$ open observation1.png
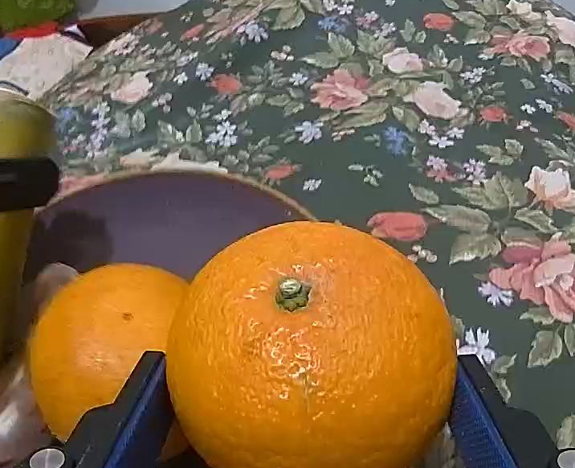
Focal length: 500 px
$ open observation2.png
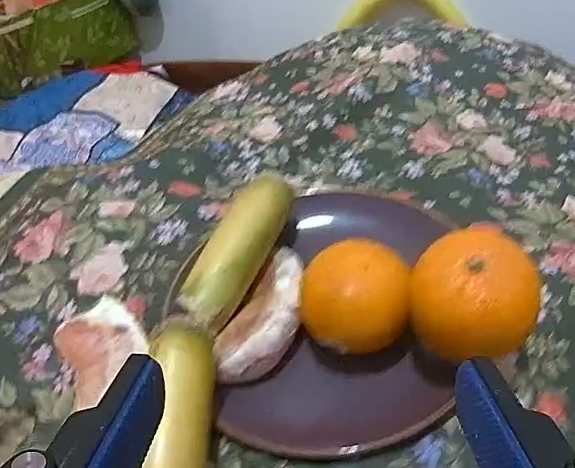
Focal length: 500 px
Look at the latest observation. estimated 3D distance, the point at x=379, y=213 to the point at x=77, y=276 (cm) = 21.8
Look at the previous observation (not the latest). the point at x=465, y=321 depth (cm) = 17.5
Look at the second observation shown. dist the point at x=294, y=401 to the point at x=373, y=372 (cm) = 4.6
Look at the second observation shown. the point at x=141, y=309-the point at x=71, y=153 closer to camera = point at x=141, y=309
